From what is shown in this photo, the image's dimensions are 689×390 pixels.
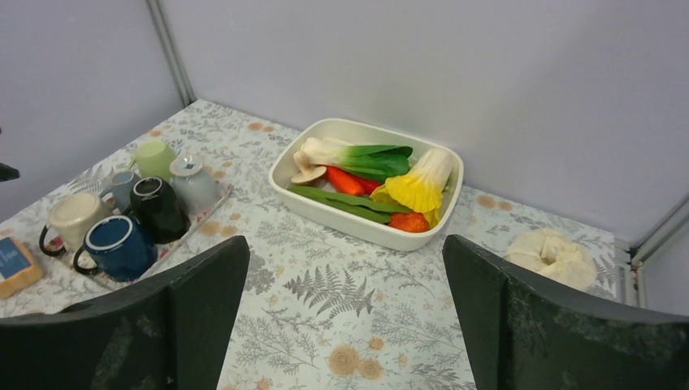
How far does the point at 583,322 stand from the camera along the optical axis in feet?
0.201

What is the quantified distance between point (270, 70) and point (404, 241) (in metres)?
0.539

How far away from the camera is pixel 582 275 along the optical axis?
1.600 ft

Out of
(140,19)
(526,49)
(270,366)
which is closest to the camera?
(270,366)

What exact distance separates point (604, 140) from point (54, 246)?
101.8cm

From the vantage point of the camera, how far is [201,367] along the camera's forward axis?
0.102 m

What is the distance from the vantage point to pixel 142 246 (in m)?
0.599

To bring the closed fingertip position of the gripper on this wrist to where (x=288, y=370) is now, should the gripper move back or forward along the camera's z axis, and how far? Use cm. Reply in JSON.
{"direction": "forward", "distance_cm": 36.2}

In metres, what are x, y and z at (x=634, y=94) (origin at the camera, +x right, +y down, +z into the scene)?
(0.449, -0.164, 0.545)

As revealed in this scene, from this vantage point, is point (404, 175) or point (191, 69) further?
point (191, 69)

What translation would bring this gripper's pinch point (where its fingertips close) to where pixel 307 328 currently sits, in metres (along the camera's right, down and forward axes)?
(-0.063, 0.187, 0.407)

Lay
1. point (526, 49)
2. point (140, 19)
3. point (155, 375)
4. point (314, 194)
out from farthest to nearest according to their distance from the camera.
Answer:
point (140, 19) > point (314, 194) > point (526, 49) > point (155, 375)

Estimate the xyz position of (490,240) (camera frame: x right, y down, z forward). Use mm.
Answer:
(279, 80, 686)

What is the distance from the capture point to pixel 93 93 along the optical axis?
82.9 cm

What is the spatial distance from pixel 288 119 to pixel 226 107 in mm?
215

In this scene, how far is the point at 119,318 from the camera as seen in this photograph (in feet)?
0.221

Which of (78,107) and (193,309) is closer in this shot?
(193,309)

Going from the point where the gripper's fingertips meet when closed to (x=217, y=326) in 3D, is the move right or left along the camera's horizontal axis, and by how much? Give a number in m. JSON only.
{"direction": "left", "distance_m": 0.042}

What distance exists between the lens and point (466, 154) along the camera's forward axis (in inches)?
29.64

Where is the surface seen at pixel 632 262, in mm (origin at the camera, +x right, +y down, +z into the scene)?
(552, 124, 674)

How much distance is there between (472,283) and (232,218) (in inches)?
25.94

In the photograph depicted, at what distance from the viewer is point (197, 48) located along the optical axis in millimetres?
914

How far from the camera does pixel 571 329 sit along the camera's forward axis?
0.065 metres

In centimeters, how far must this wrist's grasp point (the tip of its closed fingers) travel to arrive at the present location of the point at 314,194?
54.6

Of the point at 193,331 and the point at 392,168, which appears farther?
the point at 392,168

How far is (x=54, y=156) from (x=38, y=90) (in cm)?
14.8

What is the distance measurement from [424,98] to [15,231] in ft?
2.795
